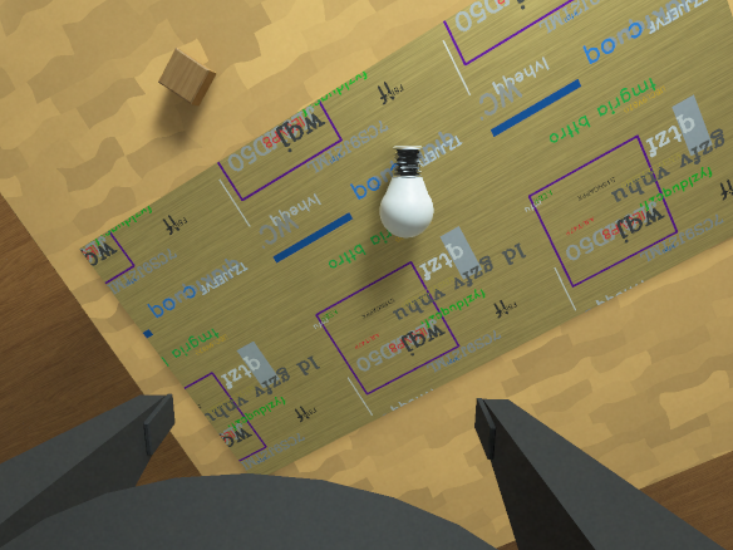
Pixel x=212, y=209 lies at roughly 0.452 metres from the camera.
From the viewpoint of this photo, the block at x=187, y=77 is 0.402 metres away.
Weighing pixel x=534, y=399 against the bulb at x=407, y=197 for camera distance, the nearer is the bulb at x=407, y=197.
